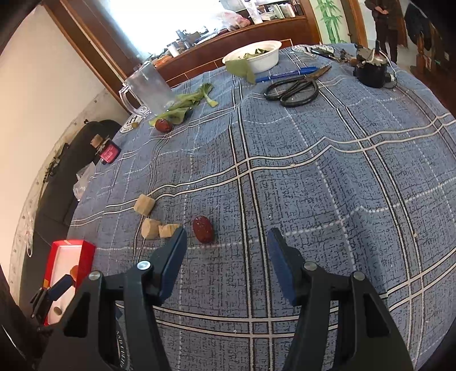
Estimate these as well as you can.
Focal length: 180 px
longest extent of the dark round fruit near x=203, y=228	2.8 cm
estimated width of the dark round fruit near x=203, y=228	1.9 cm
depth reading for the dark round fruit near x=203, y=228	16.2 cm
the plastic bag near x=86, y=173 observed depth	70.8 cm
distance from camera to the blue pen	25.7 cm
